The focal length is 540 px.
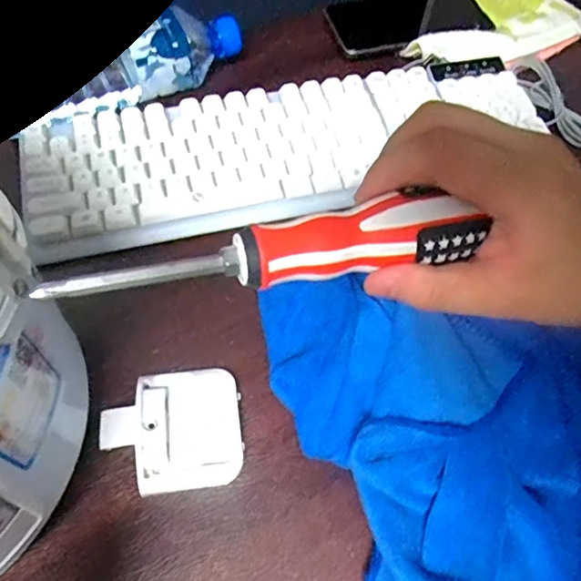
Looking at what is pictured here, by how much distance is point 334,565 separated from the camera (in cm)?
29.8

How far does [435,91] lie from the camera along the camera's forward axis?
47.3cm

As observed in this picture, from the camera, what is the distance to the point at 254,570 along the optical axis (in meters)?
0.29

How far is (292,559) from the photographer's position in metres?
0.30

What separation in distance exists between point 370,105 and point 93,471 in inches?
13.80

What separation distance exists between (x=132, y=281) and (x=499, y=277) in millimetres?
139

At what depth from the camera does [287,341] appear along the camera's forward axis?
34.7 cm

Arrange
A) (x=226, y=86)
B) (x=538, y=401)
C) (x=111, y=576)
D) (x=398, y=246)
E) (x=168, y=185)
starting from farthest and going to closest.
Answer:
(x=226, y=86), (x=168, y=185), (x=538, y=401), (x=111, y=576), (x=398, y=246)

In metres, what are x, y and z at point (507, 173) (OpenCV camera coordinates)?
(0.080, -0.043, 0.200)

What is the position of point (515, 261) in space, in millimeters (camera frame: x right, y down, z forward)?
(86, -11, 205)

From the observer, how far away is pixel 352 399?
324 mm

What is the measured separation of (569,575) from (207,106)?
408 mm

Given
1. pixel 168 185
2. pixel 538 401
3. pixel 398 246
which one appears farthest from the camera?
pixel 168 185

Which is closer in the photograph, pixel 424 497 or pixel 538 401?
pixel 424 497

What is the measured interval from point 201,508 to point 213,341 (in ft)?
0.34

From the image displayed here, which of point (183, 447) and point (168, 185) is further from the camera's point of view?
point (168, 185)

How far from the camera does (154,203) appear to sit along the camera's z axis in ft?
1.31

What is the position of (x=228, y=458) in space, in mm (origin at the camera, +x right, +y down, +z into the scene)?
(-37, 98, 317)

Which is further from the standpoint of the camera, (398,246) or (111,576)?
(111,576)

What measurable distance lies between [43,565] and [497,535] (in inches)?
9.65

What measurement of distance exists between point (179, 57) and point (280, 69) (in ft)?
0.38

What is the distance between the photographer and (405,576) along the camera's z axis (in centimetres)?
28.0

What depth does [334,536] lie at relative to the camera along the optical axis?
1.003 feet
